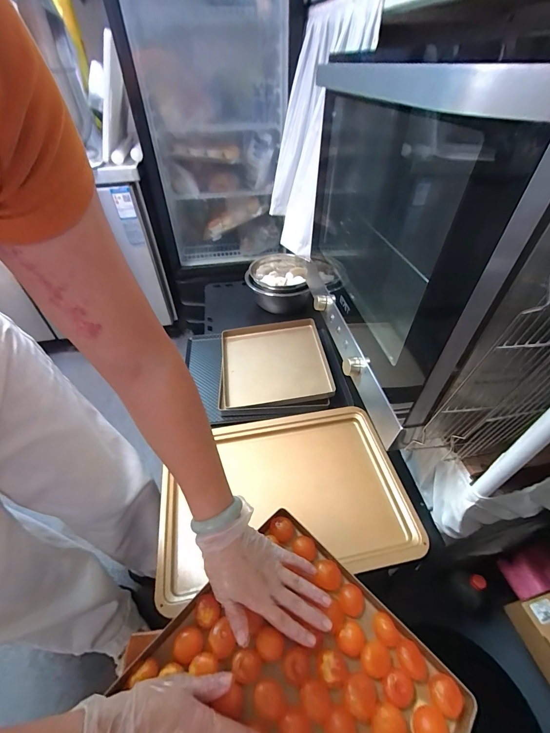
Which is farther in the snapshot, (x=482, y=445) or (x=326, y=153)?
(x=326, y=153)

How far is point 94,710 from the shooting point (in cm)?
26.1

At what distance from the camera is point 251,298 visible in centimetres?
132.8

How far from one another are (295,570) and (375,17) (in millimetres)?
1054

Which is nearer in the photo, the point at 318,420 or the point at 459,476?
the point at 459,476

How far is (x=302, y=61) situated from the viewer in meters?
1.078

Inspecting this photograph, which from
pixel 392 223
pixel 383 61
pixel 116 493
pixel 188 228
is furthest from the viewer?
pixel 188 228

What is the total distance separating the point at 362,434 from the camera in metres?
0.738

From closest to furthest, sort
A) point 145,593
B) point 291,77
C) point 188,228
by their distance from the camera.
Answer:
point 145,593 < point 291,77 < point 188,228

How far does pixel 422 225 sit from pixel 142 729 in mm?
1625

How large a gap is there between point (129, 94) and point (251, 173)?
525 mm

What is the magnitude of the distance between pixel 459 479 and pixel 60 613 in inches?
29.86

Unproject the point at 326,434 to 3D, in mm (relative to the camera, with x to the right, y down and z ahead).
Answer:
(125, 162, 748)

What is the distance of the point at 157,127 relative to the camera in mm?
1196

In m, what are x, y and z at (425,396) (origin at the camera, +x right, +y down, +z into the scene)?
(0.225, 0.046, 0.465)

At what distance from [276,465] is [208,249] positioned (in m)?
1.286

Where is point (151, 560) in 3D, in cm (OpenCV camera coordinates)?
(-33.0, 51.7, 83.0)

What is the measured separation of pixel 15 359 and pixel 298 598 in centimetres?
48.2

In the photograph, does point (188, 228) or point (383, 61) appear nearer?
point (383, 61)

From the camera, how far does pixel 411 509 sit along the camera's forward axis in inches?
24.27

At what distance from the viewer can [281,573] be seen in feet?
1.243

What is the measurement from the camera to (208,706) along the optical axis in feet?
0.982

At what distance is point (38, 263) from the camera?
202 mm
